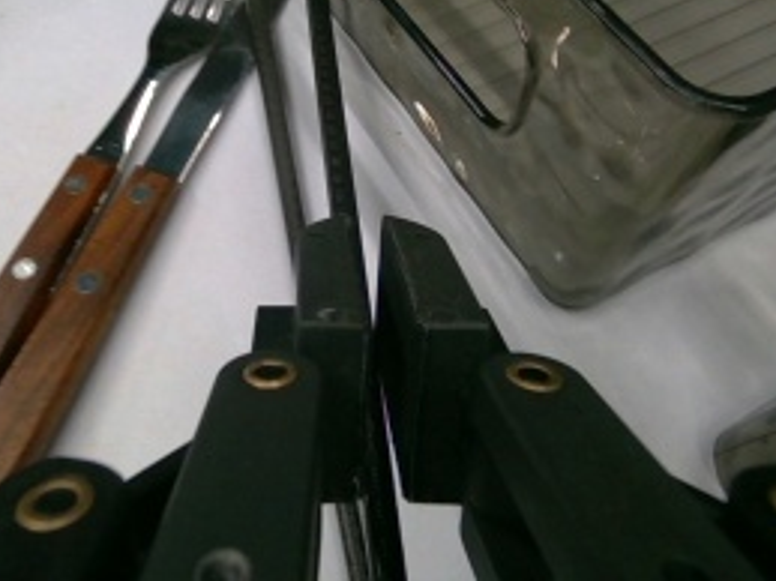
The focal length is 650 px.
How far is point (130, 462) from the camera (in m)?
0.145
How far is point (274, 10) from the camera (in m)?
0.215
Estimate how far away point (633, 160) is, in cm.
11.2
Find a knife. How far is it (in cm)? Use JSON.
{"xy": [22, 411], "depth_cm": 14.0}
